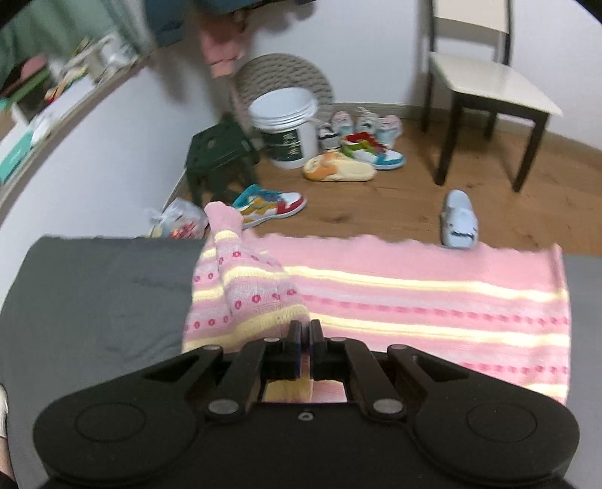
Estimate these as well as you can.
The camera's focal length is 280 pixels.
Need depth of the spot at [82, 366] from the camera.
[A] 19.7 in
[B] 9.9 in
[B] 9.9 in
distance from camera to the spot at [173, 371]?
[A] 1.5 in
[B] 0.8 in
[C] 2.8 in
[C] 2.8 in
What's the distance from my viewpoint to the spot at [288, 51]?
[A] 38.4 in
[B] 54.8 in
[C] 27.0 in
[D] 78.2 in
[A] 38.4 in
